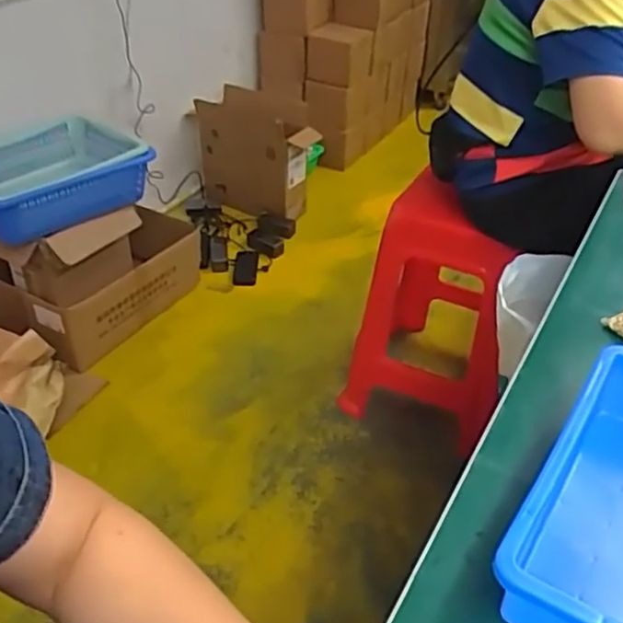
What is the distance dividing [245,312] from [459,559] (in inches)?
62.67

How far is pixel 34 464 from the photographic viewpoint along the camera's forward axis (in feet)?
1.080

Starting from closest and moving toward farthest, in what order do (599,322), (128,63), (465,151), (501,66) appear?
1. (599,322)
2. (501,66)
3. (465,151)
4. (128,63)

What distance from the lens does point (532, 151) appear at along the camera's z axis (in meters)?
1.156

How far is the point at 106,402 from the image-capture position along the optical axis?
1758mm

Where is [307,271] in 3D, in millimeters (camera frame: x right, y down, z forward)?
(-13, -129, 2196)

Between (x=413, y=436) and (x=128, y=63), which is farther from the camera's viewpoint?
(x=128, y=63)

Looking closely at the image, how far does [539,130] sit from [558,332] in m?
0.612

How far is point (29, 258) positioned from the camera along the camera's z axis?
1618 millimetres

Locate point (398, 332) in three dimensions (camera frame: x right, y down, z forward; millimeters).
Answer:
(247, 61, 1888)

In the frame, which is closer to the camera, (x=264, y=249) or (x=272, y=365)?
(x=272, y=365)

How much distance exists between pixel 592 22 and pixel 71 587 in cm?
98.5

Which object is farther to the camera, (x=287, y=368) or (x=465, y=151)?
(x=287, y=368)

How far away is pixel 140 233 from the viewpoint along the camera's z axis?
1.812m

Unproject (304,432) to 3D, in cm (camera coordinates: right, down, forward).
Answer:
(-1.9, 30.2, 163.2)

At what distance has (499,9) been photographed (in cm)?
108.2

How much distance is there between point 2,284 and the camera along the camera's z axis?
1.746 meters

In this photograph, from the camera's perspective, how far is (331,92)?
2597 millimetres

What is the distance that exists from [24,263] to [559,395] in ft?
4.619

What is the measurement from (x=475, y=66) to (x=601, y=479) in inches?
34.56

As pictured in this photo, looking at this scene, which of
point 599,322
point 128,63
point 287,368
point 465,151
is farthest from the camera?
point 128,63

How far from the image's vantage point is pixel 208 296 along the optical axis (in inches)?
81.76

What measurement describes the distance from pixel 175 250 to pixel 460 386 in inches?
35.27
